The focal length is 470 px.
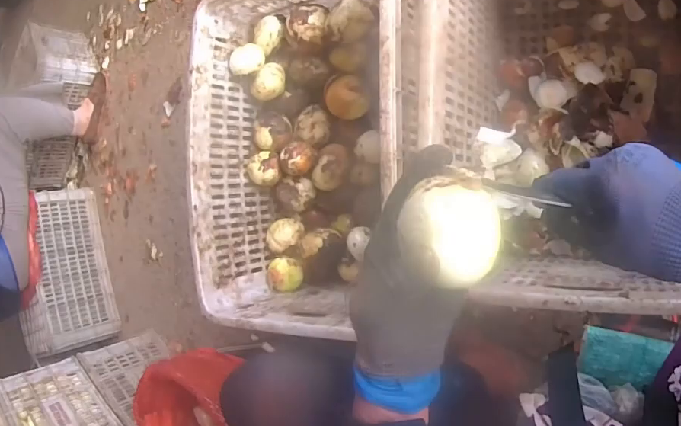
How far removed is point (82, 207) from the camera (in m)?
1.411

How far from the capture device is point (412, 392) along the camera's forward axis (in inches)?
12.33

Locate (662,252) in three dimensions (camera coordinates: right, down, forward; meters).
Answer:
(0.181, 0.022, 0.221)

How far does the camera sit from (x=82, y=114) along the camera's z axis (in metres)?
1.358

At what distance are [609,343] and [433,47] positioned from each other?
377 mm

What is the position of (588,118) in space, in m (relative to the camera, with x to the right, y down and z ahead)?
(0.352, -0.144, 0.604)

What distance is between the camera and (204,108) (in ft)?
2.386

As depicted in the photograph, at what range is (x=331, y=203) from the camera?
83.1 centimetres

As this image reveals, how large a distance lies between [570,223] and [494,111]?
1.469ft

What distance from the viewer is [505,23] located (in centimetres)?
69.8

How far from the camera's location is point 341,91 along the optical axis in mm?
744

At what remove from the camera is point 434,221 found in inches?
10.24

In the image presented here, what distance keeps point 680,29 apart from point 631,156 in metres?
0.528

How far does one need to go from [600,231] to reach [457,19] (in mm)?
395

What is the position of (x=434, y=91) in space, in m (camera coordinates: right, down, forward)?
(0.101, -0.137, 0.510)

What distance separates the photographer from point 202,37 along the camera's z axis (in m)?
0.709

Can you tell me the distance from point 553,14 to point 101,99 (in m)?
1.354
